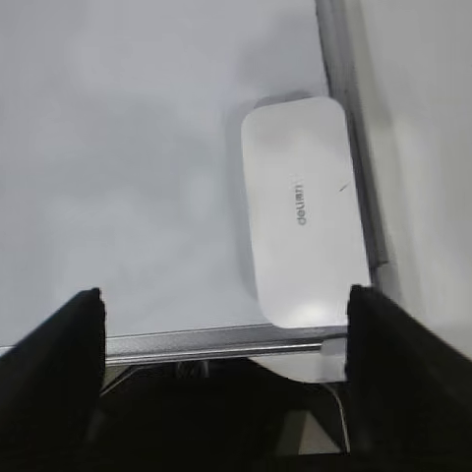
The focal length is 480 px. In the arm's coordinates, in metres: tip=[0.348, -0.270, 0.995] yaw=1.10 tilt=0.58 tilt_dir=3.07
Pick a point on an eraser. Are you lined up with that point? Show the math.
Eraser: pixel (303, 210)
Going straight down, the gripper lands at: (284, 289)
Offset right in the picture ≈ 0.012 m
Offset up in the picture ≈ 0.043 m
Picture right, in the arm's axes = (cos(yaw), sin(yaw)) = (cos(1.10), sin(1.10)) = (0.454, 0.891)
Picture up, in the arm's axes = (-sin(yaw), cos(yaw)) = (-0.891, 0.454)
Move = offset right × picture right + offset up × picture up = 0.012 × (0.454, 0.891) + 0.043 × (-0.891, 0.454) = (-0.033, 0.030) m
Target = tip + move = (0.348, -0.270) + (-0.033, 0.030) = (0.315, -0.240) m
Distance to move = √((-0.033)² + 0.030²) = 0.045 m
Lined up (within 0.02 m)? 0.045 ≥ 0.02, so no
